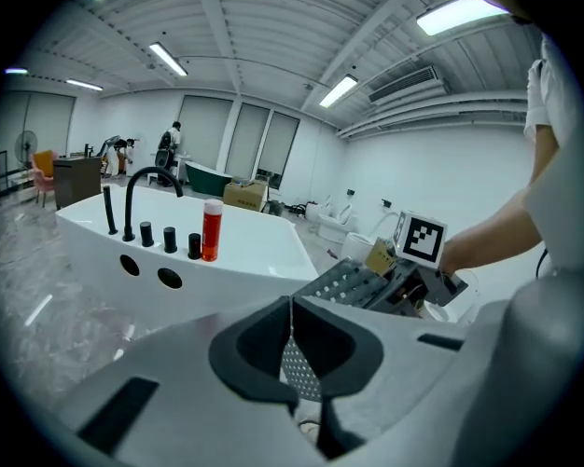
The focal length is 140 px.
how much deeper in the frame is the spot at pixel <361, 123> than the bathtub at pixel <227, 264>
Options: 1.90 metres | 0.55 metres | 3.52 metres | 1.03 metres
1.90 metres
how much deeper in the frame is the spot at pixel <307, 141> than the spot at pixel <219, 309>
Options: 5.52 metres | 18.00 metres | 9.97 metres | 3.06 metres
3.06 metres
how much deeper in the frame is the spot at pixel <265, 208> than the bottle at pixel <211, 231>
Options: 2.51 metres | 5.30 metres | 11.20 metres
2.51 metres
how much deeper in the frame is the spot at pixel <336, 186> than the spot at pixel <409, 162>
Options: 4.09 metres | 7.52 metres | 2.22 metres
2.22 metres
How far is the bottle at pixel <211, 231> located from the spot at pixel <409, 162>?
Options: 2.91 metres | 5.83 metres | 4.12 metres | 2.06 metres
2.91 metres
